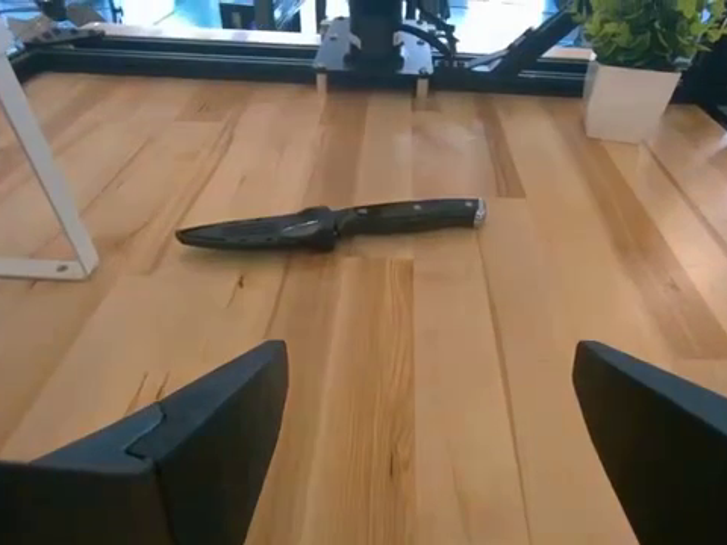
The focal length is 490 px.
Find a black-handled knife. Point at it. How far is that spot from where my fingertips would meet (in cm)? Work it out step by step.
Where the fingertips would meet: pixel (441, 363), depth ≈ 11.0 cm
Black-handled knife: pixel (312, 227), depth ≈ 30.7 cm
Ahead = object depth - fingertip depth = 30.7 - 11.0 = 19.7 cm
Right of the fingertips ≈ -6.2 cm
Down from the fingertips ≈ -5.0 cm
Distance = sqrt(ahead^2 + right^2 + down^2) = sqrt(19.7^2 + (-6.2)^2 + (-5.0)^2) = 21.2 cm
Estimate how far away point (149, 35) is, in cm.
57.6
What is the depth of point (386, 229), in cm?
32.7
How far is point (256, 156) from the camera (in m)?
0.404
